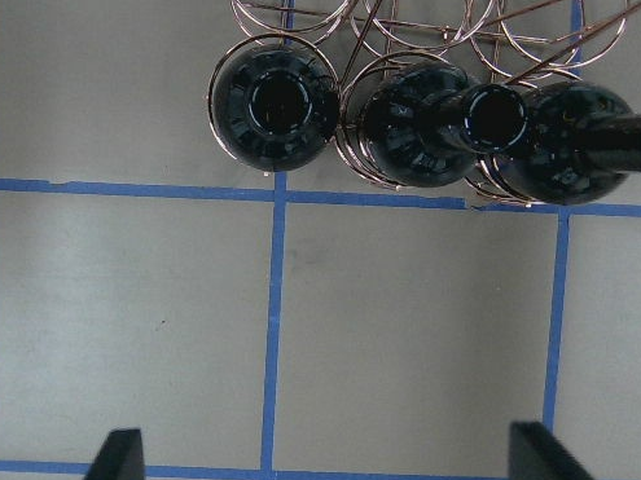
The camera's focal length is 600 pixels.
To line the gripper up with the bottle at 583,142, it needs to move 5.6 in to the right.
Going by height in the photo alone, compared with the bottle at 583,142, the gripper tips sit lower.
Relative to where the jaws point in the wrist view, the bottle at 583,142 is 3.3 in up.
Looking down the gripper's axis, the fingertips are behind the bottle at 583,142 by 6.0 in.
